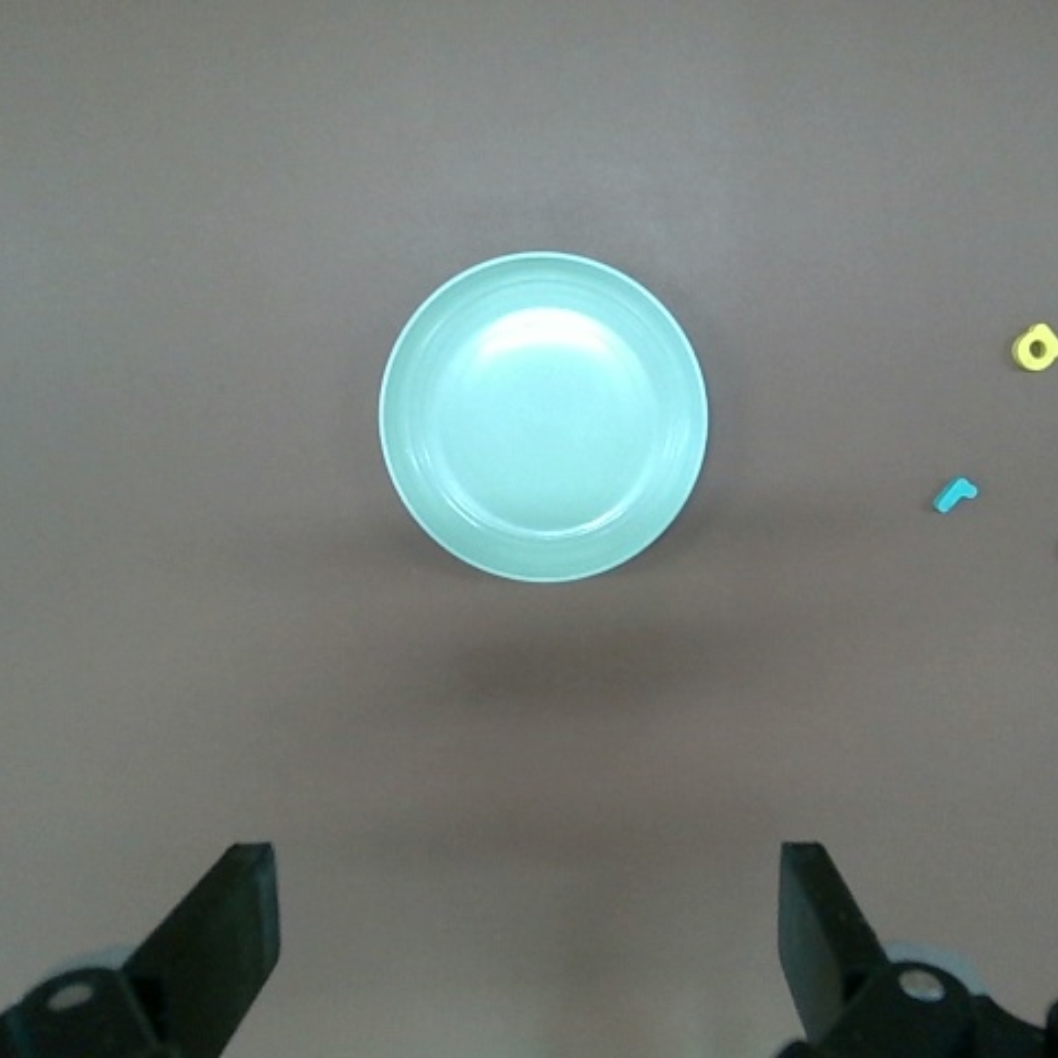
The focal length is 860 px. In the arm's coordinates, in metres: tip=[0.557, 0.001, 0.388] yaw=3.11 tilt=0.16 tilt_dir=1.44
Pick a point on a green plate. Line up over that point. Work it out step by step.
Green plate: pixel (545, 413)
Where the gripper would land: (576, 487)
Gap right in the picture: about -0.019 m
Gap up in the picture: about 0.047 m
Picture right, in the arm's axes = (cos(yaw), sin(yaw)) = (cos(3.11), sin(3.11)) = (-1.000, 0.032)
Picture up, in the arm's axes = (-sin(yaw), cos(yaw)) = (-0.032, -1.000)
Move = gap right * picture right + gap up * picture up = -0.019 * (-1.000, 0.032) + 0.047 * (-0.032, -1.000) = (0.017, -0.048) m
New position = tip + move = (0.557, 0.001) + (0.017, -0.048) = (0.574, -0.047) m
Distance to move = sqrt(0.017^2 + (-0.048)^2) = 0.051 m
Lined up to begin with (within 0.02 m)? 0.051 >= 0.02, so no
